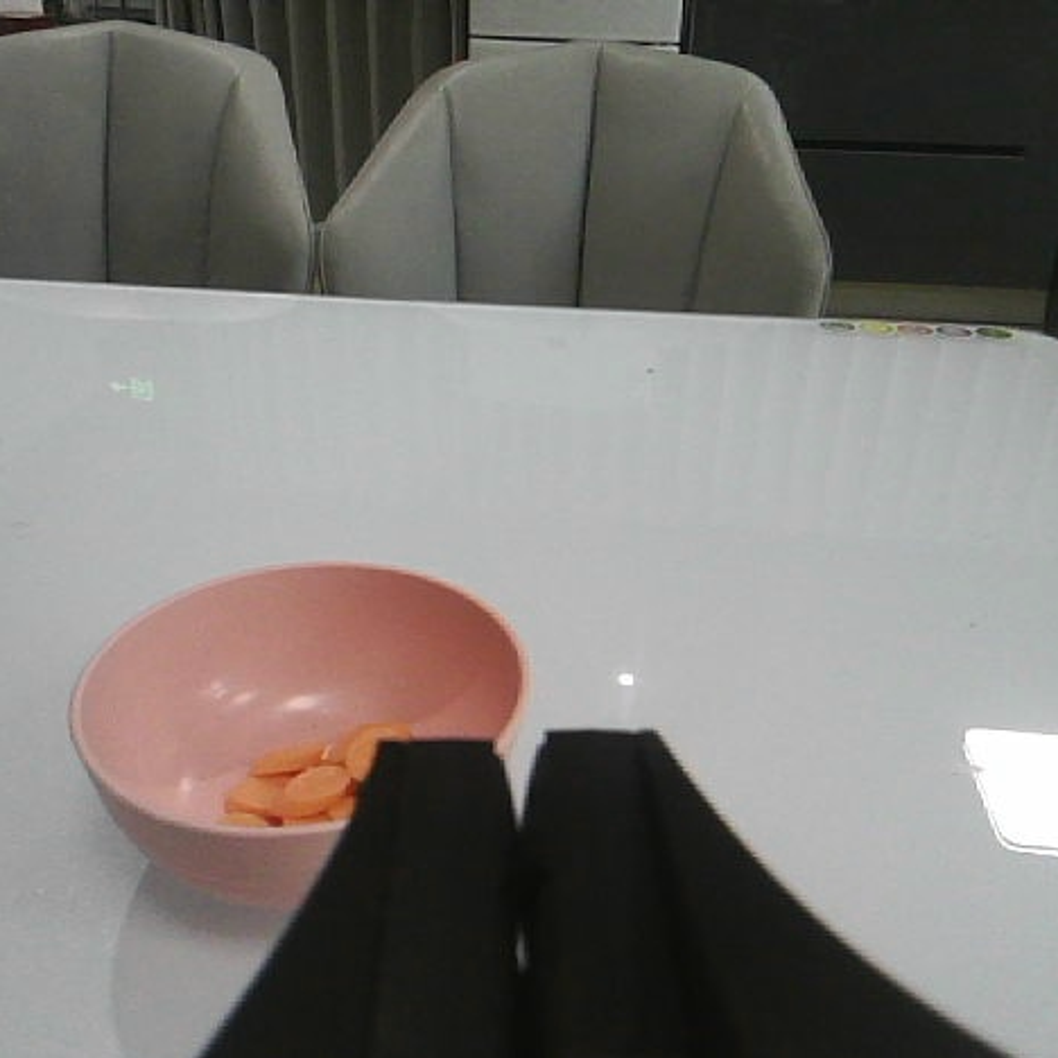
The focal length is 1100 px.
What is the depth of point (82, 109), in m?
1.09
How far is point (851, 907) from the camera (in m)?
0.33
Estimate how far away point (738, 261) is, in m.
0.98
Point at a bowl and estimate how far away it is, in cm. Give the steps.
Pixel: (261, 661)
Opposite edges: (123, 828), (456, 587)
Span in the image = √((456 - 123)² + (828 - 587)²) = 411 px
Actual span ≈ 13.2 cm
Depth = focal length × actual span / span in the image = 1100 × 13.2 / 411 = 35.3 cm
